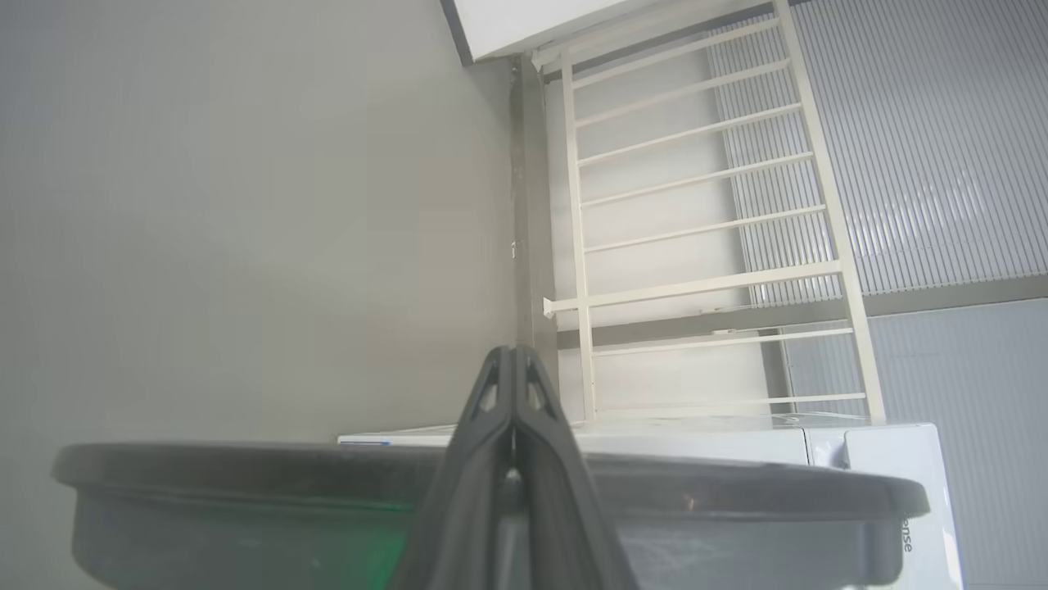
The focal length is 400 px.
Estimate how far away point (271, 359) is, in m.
0.57
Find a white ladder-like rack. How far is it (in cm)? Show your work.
Location: (838, 267)
Opposite edges: (574, 256), (842, 208)
Span in pixels = sqrt((842 - 574)^2 + (256 - 208)^2) = 272 px
Physical span: about 65.5 cm
Depth = focal length * physical span / span in pixels = 400 * 65.5 / 272 = 96.3 cm
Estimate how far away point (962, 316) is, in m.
0.92
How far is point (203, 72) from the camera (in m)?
0.52
